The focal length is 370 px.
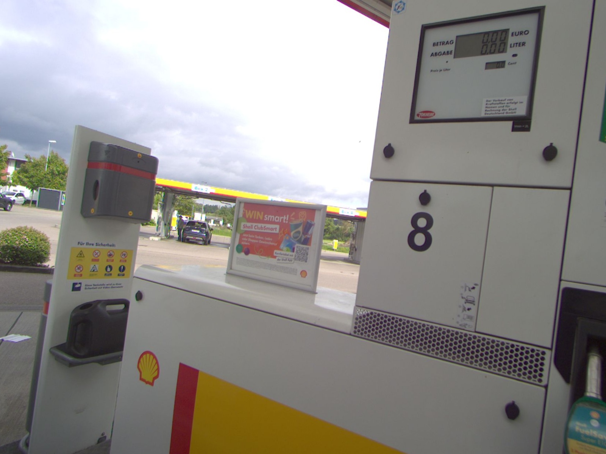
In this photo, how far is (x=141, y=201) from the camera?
2081mm

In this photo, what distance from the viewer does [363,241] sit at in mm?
28204

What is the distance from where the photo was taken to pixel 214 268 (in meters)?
14.7

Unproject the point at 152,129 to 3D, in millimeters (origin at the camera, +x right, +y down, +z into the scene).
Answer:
(-815, -507, 2100)

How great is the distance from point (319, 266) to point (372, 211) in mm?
9933

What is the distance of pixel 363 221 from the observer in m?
28.8

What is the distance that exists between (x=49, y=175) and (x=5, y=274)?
4735 cm

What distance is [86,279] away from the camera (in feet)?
26.7

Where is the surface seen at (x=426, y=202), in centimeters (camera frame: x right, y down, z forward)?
(1107, -213, 3292)

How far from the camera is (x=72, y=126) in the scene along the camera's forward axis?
1.98m

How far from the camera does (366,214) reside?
25912 millimetres

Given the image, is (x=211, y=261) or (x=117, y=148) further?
(x=211, y=261)

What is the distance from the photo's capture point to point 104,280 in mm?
8253

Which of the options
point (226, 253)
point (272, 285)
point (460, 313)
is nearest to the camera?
point (460, 313)

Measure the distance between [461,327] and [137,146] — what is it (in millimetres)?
8254

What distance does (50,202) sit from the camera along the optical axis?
46052 mm

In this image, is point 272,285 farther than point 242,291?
Yes

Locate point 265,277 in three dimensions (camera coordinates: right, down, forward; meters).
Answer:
(-1.39, 1.84, 14.26)

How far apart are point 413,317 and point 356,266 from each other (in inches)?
616

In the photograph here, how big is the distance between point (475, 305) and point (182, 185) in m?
18.1

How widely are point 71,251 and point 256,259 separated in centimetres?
894

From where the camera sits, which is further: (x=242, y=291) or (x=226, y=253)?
(x=226, y=253)

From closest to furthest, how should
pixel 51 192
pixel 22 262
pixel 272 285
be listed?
pixel 22 262 < pixel 272 285 < pixel 51 192
